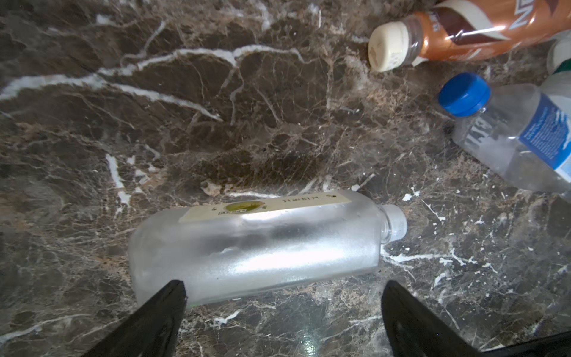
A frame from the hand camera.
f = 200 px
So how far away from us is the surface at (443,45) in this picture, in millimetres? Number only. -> 157
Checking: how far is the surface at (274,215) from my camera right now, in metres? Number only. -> 0.129
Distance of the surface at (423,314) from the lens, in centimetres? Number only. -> 7.0
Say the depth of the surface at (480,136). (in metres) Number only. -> 0.181
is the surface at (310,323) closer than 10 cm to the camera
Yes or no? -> no
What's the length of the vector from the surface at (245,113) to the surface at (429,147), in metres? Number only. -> 0.193
